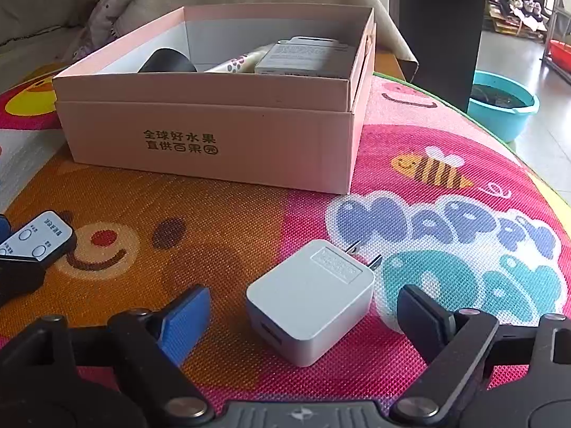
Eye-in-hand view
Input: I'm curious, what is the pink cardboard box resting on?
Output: The pink box is resting on a colourful cloth printed with cartoon pictures.
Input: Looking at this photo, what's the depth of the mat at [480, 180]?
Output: About 9.2 in.
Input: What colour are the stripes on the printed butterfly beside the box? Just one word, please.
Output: Bee
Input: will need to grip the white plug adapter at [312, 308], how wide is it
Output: About 1.9 in.
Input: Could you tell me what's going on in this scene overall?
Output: A gripper with blue pads on its fingers is reaching over a colourful cartoon-print cloth, with a white plug adapter between its fingers. Behind that sits an open pink cardboard box with a few things inside, and part of a white remote-like object with buttons shows at the left. In the background there is a tiled floor with a blue-green basin on it.
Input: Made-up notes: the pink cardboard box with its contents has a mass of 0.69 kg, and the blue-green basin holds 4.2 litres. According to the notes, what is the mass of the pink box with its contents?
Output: The notes give the pink box and its contents a mass of 0.69 kg.
